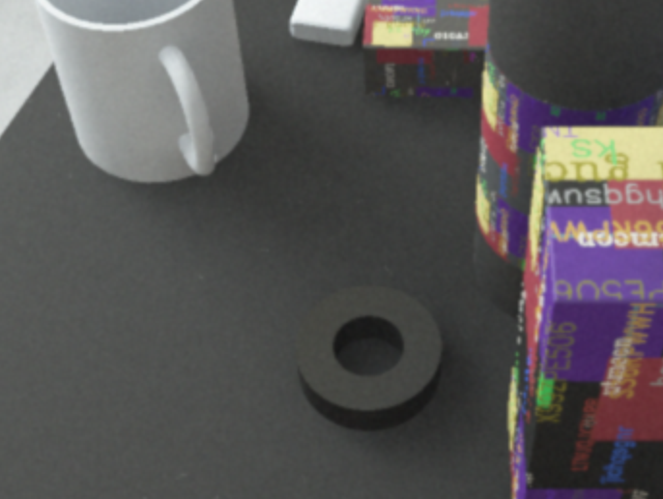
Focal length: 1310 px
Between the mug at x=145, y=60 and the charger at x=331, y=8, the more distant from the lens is the charger.
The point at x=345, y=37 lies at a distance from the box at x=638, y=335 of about 355 mm.
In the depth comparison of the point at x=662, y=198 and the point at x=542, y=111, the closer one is the point at x=662, y=198.
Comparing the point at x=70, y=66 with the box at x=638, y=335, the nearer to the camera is the box at x=638, y=335.
